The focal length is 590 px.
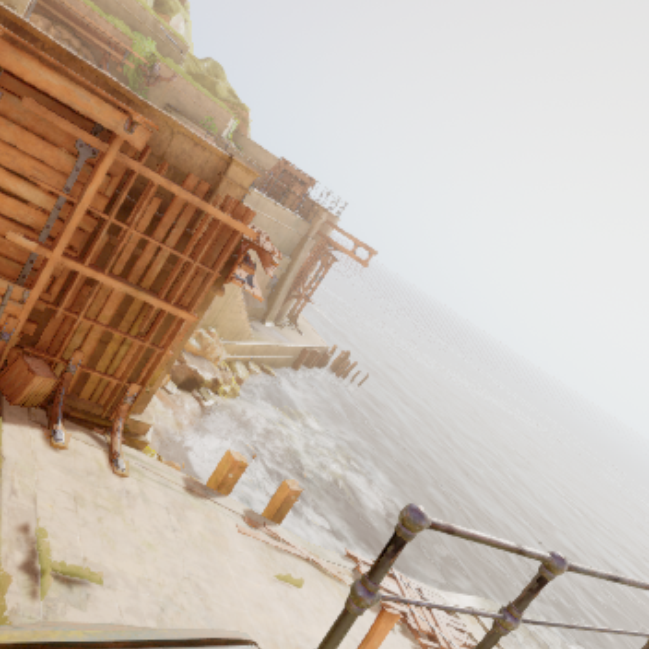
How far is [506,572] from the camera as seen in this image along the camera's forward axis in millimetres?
28470

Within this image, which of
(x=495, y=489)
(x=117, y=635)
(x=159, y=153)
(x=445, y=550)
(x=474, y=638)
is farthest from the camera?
(x=495, y=489)

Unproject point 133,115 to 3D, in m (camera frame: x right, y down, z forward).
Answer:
(-2.70, -2.92, 8.06)

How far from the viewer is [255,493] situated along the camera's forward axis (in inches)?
755

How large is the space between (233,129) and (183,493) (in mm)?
27504

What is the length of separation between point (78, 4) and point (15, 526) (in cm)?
2310

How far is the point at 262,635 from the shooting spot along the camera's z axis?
30.3 ft

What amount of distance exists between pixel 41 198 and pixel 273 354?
22.2 metres

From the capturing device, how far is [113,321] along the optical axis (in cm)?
1022

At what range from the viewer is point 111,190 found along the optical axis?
9132 mm

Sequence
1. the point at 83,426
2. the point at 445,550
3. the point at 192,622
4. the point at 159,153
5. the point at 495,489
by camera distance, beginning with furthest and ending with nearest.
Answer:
the point at 495,489
the point at 445,550
the point at 83,426
the point at 159,153
the point at 192,622

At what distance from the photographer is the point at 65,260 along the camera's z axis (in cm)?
897

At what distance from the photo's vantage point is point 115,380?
10.4 m

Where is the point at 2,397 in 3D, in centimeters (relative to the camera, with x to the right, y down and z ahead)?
(-519, 117, 893)

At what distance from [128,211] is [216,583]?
6307mm

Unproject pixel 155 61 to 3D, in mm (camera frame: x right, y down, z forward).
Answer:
(-7803, -11950, 26473)

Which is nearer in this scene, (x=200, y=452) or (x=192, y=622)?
(x=192, y=622)

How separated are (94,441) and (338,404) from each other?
1088 inches

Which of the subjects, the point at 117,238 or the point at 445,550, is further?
the point at 445,550

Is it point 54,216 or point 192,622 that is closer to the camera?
point 192,622

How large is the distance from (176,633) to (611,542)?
5323cm

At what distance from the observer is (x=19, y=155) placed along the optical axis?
8248mm

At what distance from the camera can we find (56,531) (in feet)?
24.2
